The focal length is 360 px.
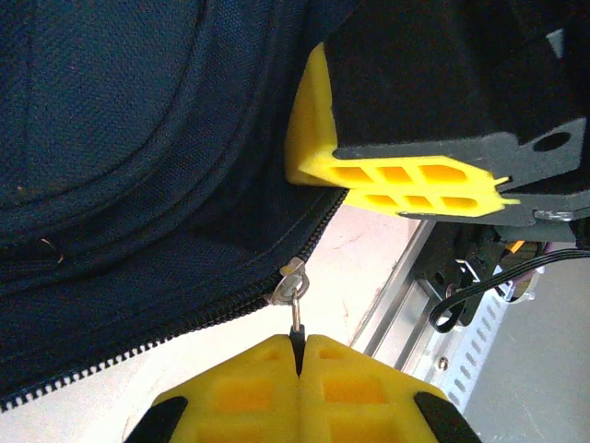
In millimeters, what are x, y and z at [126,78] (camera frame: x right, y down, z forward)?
(-40, -33, 84)

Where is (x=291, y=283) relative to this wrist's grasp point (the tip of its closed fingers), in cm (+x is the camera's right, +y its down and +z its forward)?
(-0.3, -1.7, 0.5)

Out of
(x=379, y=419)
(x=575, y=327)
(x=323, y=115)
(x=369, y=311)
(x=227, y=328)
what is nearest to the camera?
(x=379, y=419)

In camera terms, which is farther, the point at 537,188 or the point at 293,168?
the point at 293,168

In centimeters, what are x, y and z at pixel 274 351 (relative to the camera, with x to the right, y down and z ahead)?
(-0.5, 3.0, 8.2)

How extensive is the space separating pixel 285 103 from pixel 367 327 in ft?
0.51

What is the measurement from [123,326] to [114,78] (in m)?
0.06

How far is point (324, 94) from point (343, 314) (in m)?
0.15

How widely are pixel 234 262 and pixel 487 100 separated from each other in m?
0.07

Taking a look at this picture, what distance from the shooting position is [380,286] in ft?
0.75

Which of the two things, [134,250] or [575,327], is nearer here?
[134,250]

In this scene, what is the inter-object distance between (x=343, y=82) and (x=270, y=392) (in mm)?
67

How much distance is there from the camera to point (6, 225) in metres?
0.08

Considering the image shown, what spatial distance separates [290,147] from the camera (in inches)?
3.82

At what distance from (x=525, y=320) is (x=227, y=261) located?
0.34m

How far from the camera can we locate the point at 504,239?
0.28m

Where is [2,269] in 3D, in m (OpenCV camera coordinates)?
(-0.072, 0.012, 0.088)

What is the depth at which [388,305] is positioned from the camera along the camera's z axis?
234 millimetres

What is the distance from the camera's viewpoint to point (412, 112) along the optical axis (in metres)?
0.07

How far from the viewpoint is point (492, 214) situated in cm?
9.3

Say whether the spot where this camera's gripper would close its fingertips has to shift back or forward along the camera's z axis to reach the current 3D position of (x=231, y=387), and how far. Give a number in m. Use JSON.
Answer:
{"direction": "back", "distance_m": 0.023}

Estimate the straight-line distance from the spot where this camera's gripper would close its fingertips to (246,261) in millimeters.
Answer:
28

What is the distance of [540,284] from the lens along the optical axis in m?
0.35

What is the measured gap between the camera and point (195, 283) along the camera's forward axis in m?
0.10

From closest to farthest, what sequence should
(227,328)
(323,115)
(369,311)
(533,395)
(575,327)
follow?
(323,115) → (227,328) → (369,311) → (533,395) → (575,327)

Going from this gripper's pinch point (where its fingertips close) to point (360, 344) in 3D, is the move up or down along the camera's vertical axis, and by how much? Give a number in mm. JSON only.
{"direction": "down", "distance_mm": 42}

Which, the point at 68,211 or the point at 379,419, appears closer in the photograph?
the point at 379,419
